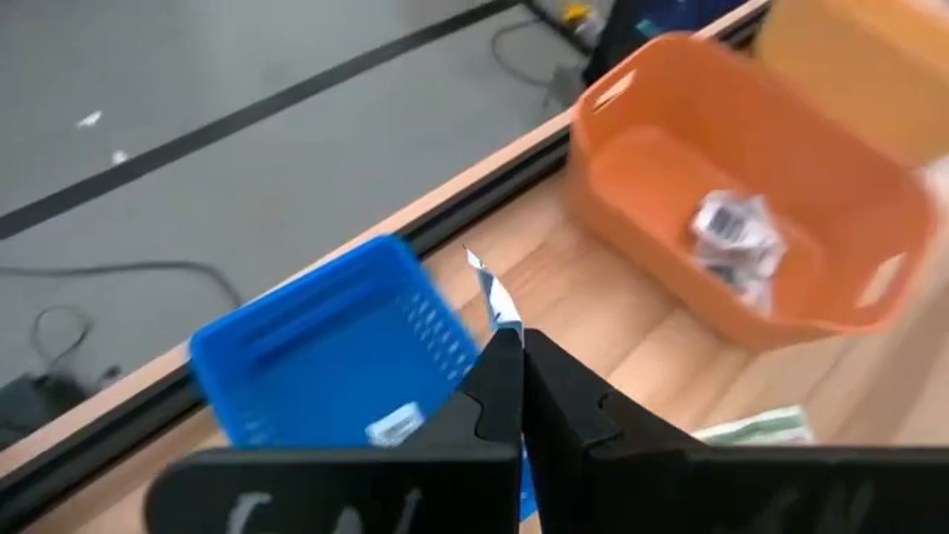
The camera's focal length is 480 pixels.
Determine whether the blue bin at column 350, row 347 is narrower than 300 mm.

Yes.

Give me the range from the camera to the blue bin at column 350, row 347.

Judging by eye, the blue bin at column 350, row 347 is 278 mm from the camera.

